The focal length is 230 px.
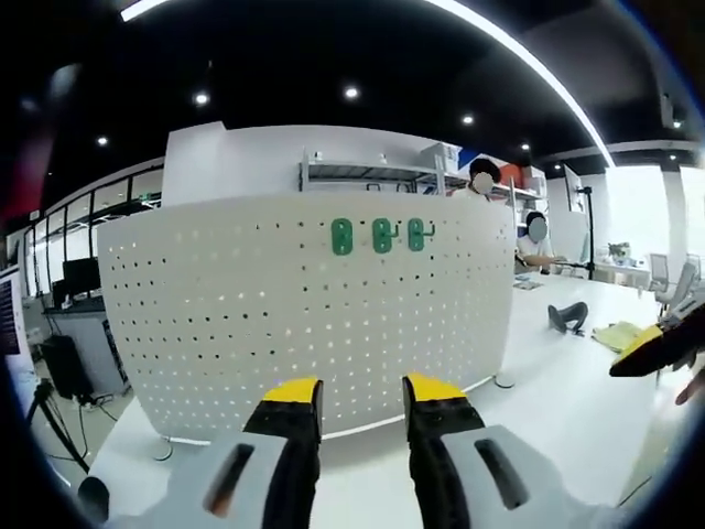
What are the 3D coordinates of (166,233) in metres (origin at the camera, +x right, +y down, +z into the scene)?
(-0.234, -0.045, 0.210)

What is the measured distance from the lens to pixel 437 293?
0.336 metres

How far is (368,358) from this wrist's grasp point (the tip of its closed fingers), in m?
0.204

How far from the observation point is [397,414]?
1.139 feet

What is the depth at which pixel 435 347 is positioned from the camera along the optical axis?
1.148 ft

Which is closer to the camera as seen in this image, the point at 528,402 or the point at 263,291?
the point at 263,291

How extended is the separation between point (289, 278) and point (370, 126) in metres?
3.136

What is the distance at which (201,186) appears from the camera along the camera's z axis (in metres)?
1.980

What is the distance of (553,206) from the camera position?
3.712m

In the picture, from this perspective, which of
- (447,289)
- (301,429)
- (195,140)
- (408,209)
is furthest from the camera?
(195,140)

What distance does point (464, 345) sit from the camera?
0.372 m

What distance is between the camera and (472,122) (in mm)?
2641

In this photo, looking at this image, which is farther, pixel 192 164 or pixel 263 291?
pixel 192 164

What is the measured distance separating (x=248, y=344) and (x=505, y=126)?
4.108 metres

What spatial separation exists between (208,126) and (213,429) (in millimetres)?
2930

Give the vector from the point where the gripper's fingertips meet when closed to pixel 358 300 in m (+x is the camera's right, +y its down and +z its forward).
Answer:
(0.002, -0.012, 0.173)

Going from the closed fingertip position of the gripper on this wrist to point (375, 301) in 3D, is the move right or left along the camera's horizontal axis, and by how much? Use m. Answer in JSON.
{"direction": "right", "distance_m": 0.024}

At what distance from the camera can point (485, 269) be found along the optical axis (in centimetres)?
36.5

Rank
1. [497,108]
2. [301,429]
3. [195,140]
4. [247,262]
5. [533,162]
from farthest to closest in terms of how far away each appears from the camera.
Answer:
[533,162], [497,108], [195,140], [247,262], [301,429]

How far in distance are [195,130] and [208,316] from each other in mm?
2868

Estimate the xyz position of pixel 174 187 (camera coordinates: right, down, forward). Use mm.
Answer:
(-2022, -900, 1847)

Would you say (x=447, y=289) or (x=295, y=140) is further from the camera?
(x=295, y=140)

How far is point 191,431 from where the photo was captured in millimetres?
236

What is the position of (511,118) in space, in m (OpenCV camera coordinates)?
(2.289, -2.264, 2.362)

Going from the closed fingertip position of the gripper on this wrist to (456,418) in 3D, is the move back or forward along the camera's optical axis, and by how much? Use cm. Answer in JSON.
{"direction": "back", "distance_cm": 6.0}

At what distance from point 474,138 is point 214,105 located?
148.24 inches

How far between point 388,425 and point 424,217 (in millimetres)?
345
